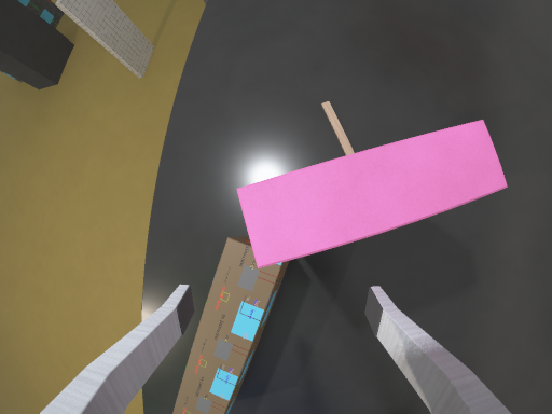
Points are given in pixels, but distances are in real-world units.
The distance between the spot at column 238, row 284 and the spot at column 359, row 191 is 16 cm.
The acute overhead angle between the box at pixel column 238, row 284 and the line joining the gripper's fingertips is 71 deg.
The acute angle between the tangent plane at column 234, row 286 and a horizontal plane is 0 deg.
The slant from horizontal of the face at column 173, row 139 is 0 deg.
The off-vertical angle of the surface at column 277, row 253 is 90 deg.
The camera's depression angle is 80 deg.
